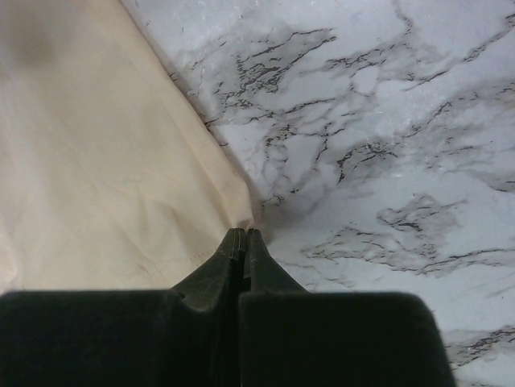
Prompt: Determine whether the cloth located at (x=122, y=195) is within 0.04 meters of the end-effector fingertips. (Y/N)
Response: N

